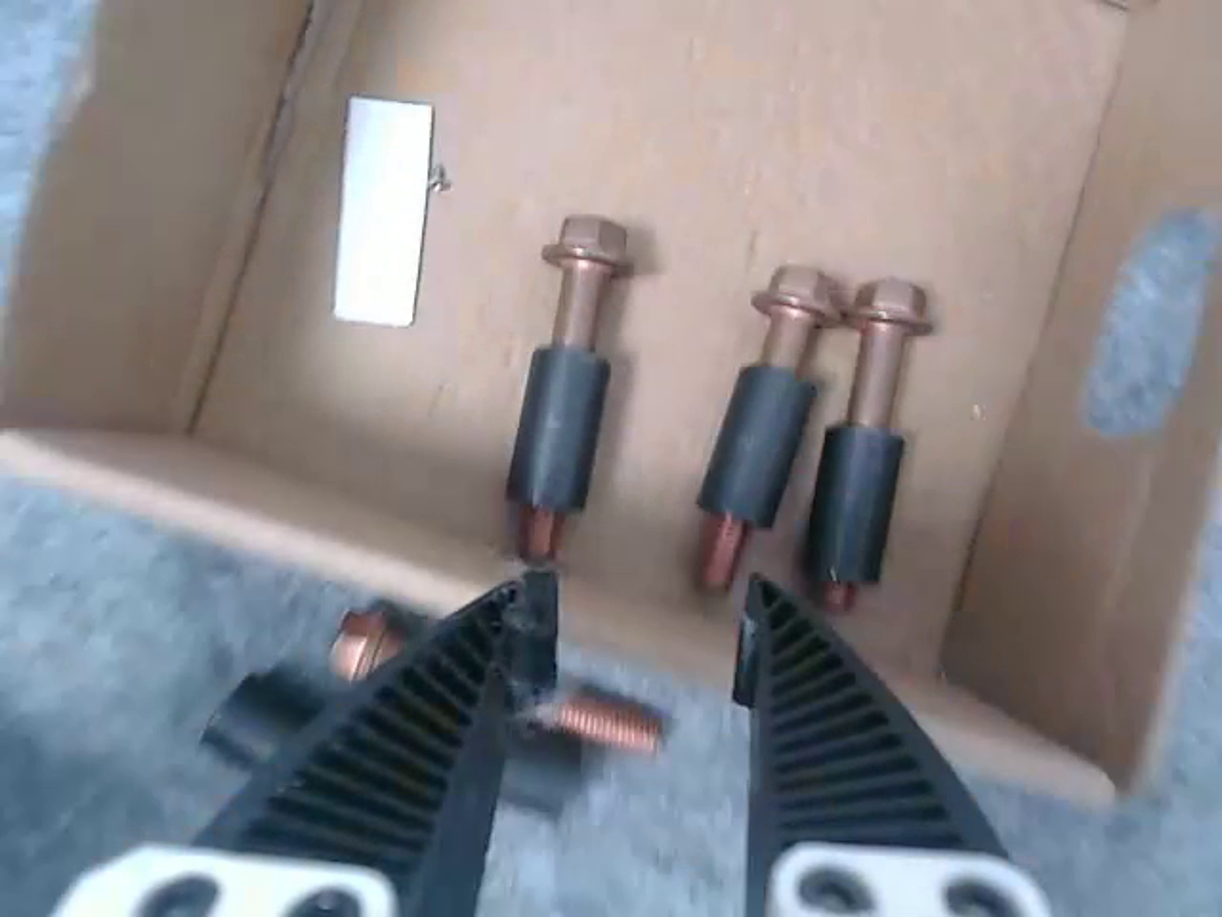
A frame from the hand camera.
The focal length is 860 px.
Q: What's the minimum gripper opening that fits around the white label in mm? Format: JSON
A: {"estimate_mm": 18}
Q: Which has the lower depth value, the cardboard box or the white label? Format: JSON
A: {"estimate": "cardboard box"}
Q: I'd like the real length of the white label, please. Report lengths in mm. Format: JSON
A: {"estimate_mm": 50}
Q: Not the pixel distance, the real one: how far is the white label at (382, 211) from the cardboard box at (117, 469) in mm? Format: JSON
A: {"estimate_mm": 90}
